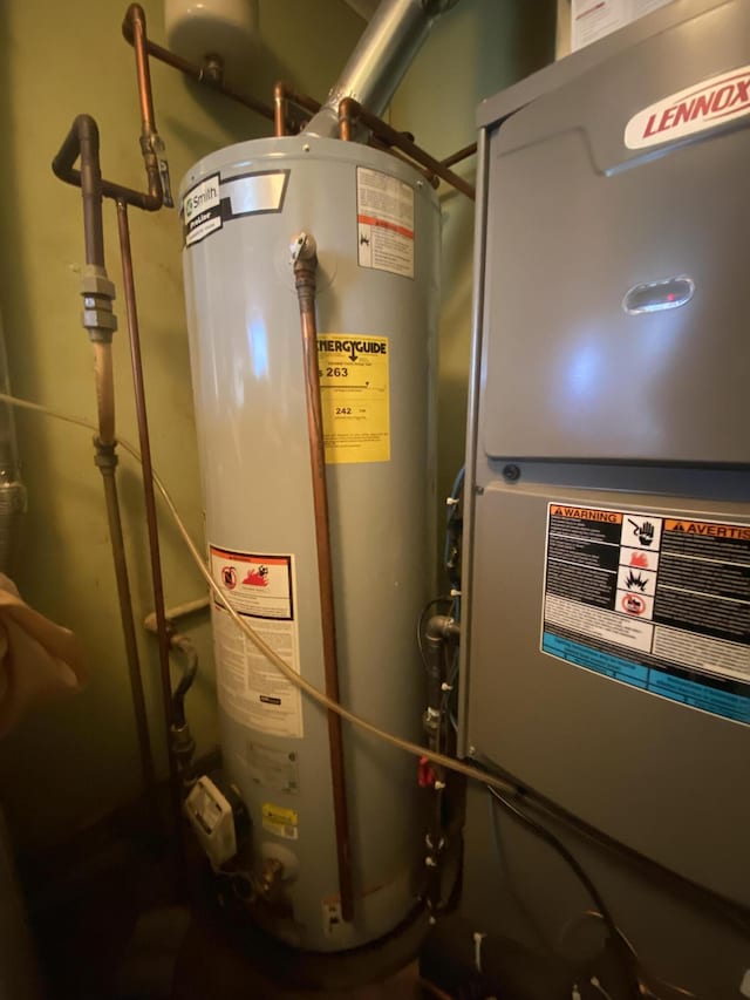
(1) Can you estimate how wide the water heater actually is (cm)?
Solution: 38.6 centimetres
(2) how long the vertical copper rod at x=326, y=562 in real life
In cm, please.
Solution: 113.7 centimetres
(3) Longest side of the black metal pipe at x=84, y=181 — how long (cm)?
Solution: 26.9 centimetres
(4) teleop here, will the avertissement label at x=240, y=655 fit between the pads at 30 centimetres open? Return a boolean.
Solution: true
(5) Length of the avertissement label at x=240, y=655 (cm)?
Solution: 33.2 centimetres
(6) Guess how far the vertical copper rod at x=326, y=562 is from the lens. In cm, please.
Solution: 84.7 centimetres
